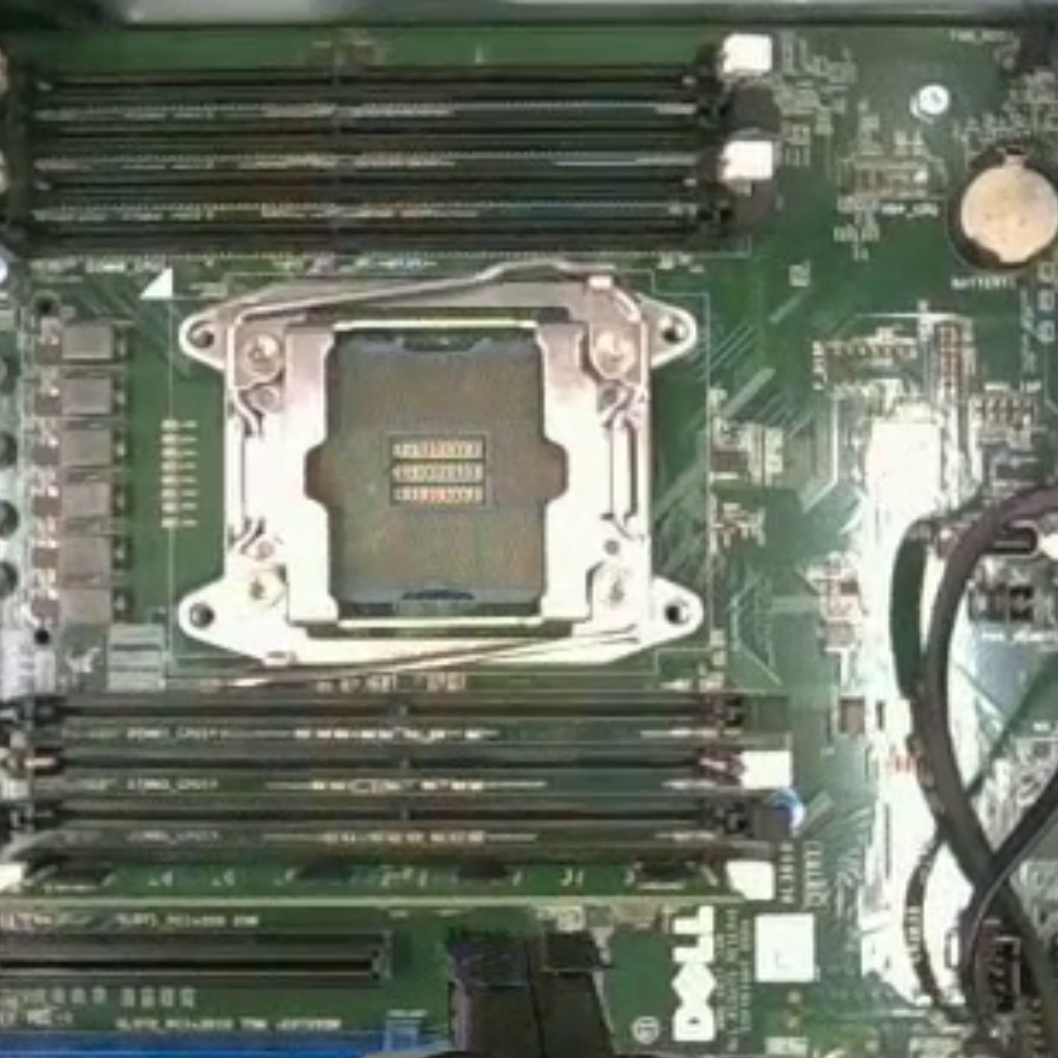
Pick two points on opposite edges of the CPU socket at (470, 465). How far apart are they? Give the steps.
Actual size ≈ 8.4 cm
Opposite edges: (226, 470), (650, 463)
Apparent size = √((650 − 226)² + (470 − 463)²) = 424 px
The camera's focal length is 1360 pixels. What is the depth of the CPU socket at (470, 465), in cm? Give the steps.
Distance = focal length × actual size / apparent size = 1360 × 8.4 / 424 = 26.9 cm
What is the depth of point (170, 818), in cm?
26.9
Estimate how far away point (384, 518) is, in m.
0.270
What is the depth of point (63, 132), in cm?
27.2
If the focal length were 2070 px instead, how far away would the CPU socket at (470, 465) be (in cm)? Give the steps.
Distance = focal length × actual size / apparent size = 2070 × 8.4 / 424 = 41.0 cm
